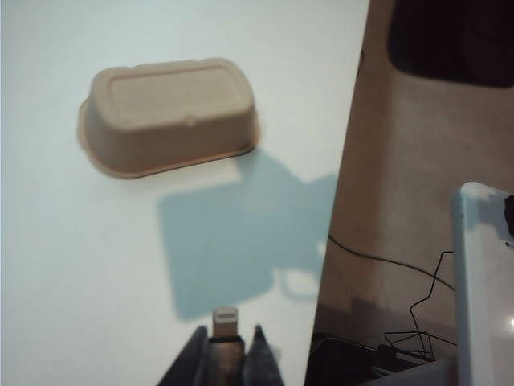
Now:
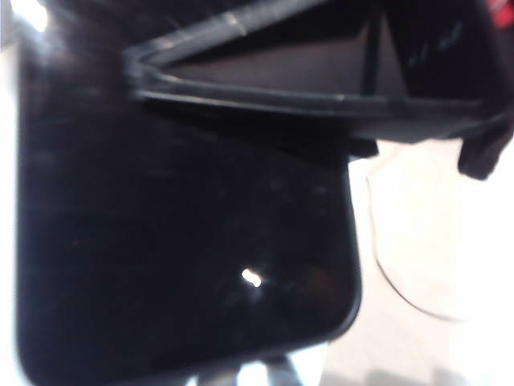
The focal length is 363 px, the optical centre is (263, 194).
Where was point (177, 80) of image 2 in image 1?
moved
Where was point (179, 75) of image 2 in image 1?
moved
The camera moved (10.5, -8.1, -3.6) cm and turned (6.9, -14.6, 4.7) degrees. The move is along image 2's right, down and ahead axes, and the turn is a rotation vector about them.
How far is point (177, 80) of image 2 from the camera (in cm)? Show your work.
Match in image 1: it moved, so can't triangulate
Depth by eye ~ 9.1 cm
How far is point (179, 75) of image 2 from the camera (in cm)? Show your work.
Match in image 1: it moved, so can't triangulate
Depth by eye ~ 9.2 cm
